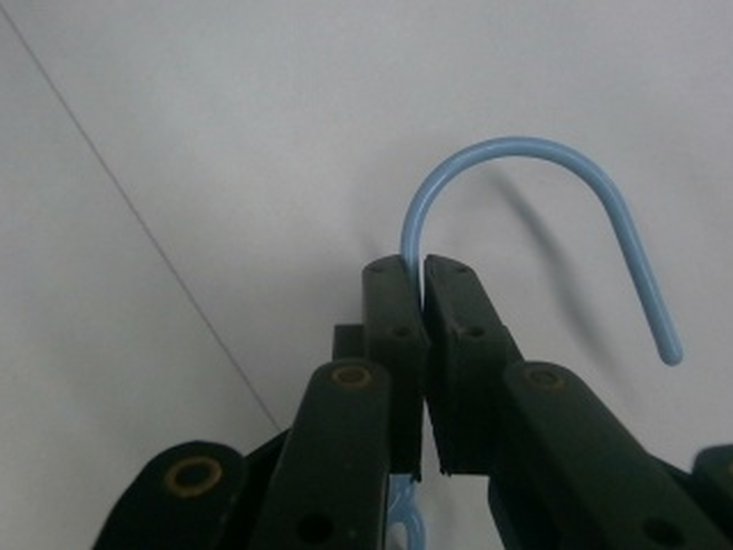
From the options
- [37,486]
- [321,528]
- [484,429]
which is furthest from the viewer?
[37,486]

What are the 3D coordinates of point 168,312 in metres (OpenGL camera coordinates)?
(-0.049, -0.009, -0.122)

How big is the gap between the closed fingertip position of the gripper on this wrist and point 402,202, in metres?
0.029

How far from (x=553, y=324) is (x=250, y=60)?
103 millimetres

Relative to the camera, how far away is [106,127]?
0.411 ft

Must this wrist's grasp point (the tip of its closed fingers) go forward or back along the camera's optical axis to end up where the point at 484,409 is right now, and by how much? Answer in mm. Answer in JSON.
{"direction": "back", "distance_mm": 40}

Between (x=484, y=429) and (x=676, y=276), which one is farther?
(x=676, y=276)

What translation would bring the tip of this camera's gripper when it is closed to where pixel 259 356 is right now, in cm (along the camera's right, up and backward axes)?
(-3.5, -1.4, -1.0)

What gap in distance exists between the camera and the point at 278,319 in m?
0.123

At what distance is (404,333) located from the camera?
0.247ft

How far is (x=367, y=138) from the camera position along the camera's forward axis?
128 millimetres

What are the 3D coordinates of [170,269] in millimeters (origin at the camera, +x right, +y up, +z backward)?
(-48, 1, -123)

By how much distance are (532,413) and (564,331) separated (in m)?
0.071

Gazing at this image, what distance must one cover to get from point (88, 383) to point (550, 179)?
0.126 meters

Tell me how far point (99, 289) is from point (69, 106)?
4.7 centimetres

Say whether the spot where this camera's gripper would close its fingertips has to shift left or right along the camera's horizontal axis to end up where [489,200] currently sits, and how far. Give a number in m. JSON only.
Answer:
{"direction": "right", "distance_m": 0.022}

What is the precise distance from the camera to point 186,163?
125 millimetres

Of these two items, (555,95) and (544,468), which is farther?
(555,95)

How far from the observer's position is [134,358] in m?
0.121

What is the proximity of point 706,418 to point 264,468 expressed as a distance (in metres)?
0.119

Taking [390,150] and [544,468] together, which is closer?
[544,468]

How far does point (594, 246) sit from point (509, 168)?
30 mm

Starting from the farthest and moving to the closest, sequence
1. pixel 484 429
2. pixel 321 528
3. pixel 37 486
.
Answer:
pixel 37 486 > pixel 484 429 > pixel 321 528

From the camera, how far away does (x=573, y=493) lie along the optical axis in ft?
0.162

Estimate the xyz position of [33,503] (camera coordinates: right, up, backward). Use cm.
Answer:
(-7.9, -5.4, -11.7)

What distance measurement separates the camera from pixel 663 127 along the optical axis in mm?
131

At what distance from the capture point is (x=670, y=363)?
0.106m
